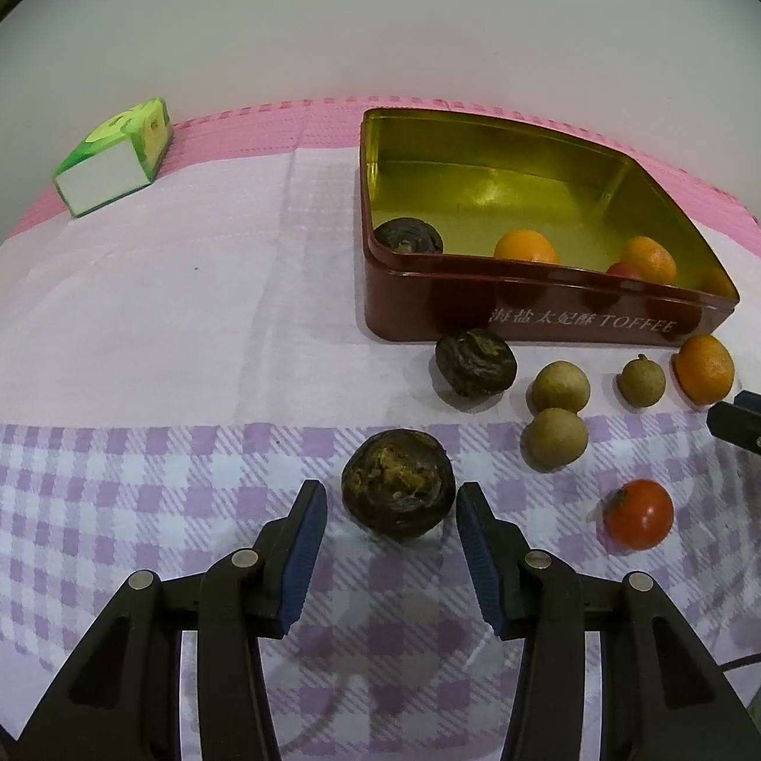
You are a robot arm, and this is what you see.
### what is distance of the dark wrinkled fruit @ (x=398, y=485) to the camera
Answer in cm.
11.1 centimetres.

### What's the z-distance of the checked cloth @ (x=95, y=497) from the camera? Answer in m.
0.120 metres.

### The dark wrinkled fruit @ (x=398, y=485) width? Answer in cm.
3.9 centimetres.

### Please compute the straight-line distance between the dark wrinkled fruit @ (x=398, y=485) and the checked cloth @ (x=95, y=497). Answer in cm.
13.9 centimetres.

